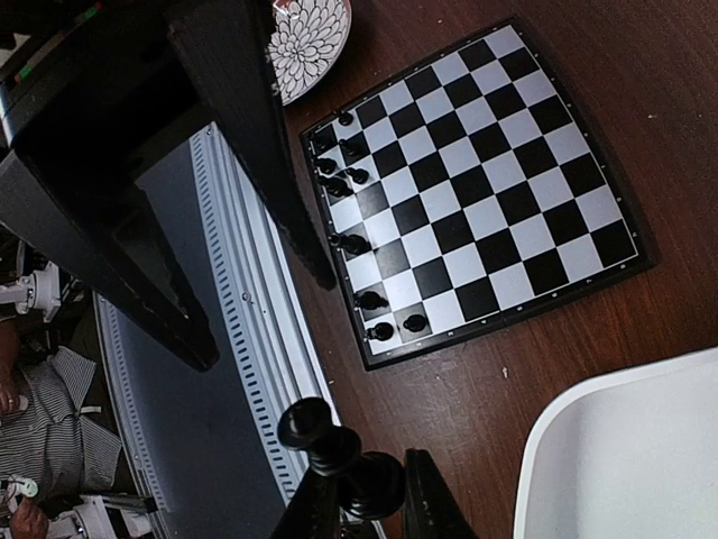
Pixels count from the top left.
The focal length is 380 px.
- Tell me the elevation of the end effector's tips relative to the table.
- The tips are 254 mm up.
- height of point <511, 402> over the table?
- It's 0 mm up.
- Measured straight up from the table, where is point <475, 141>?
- It's 16 mm up.
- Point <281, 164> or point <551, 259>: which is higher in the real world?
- Point <281, 164> is higher.
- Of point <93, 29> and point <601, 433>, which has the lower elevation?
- Point <601, 433> is lower.
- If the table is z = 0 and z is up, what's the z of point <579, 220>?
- It's 16 mm up.
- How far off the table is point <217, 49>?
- It's 299 mm up.
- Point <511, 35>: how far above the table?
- It's 16 mm up.
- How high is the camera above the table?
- The camera is at 340 mm.
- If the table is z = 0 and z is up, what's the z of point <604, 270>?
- It's 16 mm up.
